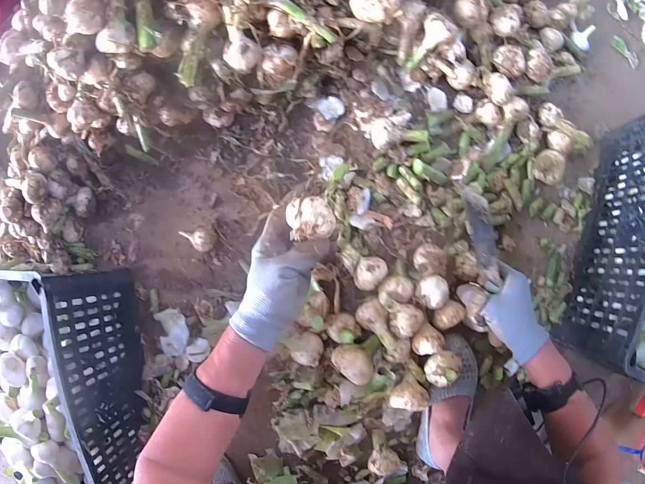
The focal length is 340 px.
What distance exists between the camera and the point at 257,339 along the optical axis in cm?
33.7

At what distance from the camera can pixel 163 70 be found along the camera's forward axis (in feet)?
1.360

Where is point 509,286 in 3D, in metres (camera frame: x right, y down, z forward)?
(0.227, 0.057, 0.366)

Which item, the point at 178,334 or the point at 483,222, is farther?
the point at 178,334

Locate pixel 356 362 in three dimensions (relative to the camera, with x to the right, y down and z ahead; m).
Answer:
(0.050, 0.171, 0.463)

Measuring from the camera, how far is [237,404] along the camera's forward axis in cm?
32.6

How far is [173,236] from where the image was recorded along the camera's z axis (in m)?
0.538

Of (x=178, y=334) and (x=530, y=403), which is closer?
(x=530, y=403)

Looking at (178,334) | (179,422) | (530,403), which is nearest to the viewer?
(179,422)

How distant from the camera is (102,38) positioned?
305mm

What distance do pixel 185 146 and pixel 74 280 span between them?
0.293 m

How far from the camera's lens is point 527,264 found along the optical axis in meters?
0.519

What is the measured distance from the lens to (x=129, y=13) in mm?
308

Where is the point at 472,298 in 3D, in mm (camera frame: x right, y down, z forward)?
(179, 69, 377)

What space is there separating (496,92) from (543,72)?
4.45 inches

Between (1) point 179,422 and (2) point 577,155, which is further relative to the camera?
(2) point 577,155

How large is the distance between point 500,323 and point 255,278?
11.36 inches

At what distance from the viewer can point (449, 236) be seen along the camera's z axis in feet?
1.717

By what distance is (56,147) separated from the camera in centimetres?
45.4

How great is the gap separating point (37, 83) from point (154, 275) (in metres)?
0.390

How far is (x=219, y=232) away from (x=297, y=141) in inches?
7.61

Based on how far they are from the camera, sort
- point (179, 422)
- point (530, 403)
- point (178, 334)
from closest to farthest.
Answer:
1. point (179, 422)
2. point (530, 403)
3. point (178, 334)

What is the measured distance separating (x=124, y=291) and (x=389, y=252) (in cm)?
44.9
